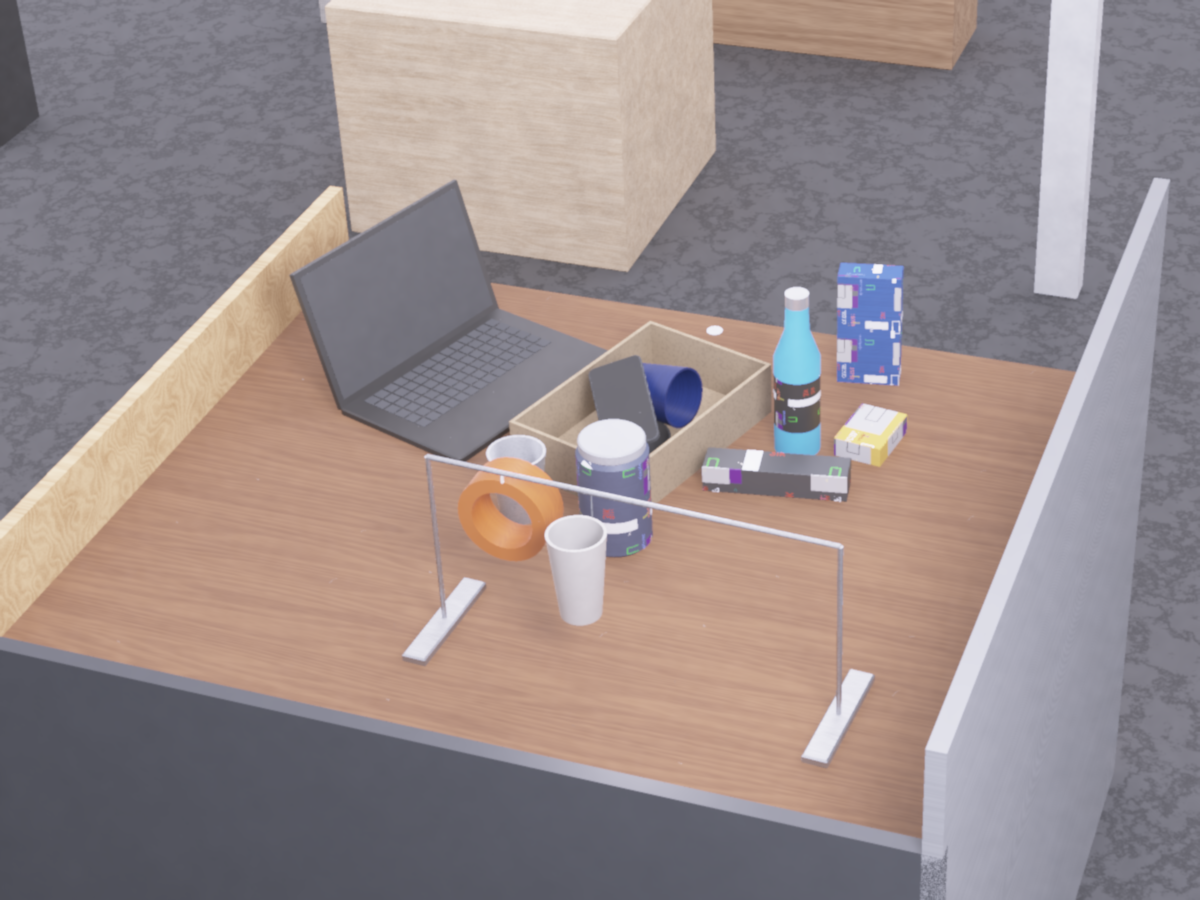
The surface at (x=413, y=275) — depth? I need it in m.
3.31 m.
How far away from the viewer does the box at (x=776, y=474) sit? I need it in m.
3.01 m.
Give me the depth of the surface at (x=278, y=347). I need it in m.
3.39 m.
quick q: the surface at (x=485, y=428) farther from cam than the surface at (x=591, y=607)? (Y/N)
Y.
The box at (x=776, y=474) and the bottle at (x=797, y=381): distance? I need it in m.
0.12 m.
Give the depth of the bottle at (x=797, y=381) relative to the camera. I need it in m.
3.03 m.
If I'm looking through this camera, how far away is the surface at (x=741, y=430)? I need it in m.
3.14 m.
